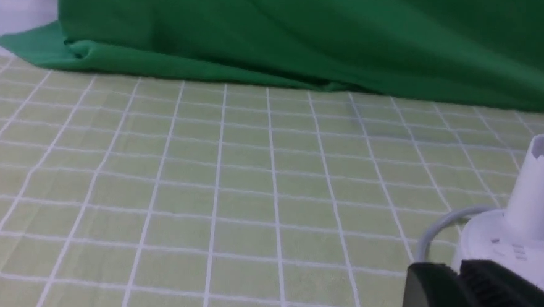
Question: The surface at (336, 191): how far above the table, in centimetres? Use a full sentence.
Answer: The surface at (336, 191) is 0.0 cm above the table.

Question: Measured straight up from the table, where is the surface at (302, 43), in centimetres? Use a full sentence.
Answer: Measured up from the table, the surface at (302, 43) is at 5.1 cm.

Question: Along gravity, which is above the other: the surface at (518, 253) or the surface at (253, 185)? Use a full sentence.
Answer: The one that's higher is the surface at (518, 253).

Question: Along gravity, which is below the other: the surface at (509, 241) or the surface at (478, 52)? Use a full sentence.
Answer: Of the surface at (509, 241) and the surface at (478, 52), the surface at (509, 241) is lower.

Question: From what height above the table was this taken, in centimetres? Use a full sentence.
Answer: The camera is 24.6 cm above the table.

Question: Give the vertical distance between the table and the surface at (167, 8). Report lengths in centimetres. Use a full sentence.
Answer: Measured up from the table, the surface at (167, 8) is at 7.1 cm.

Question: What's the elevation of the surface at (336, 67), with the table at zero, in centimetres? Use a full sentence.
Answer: Measured up from the table, the surface at (336, 67) is at 2.8 cm.

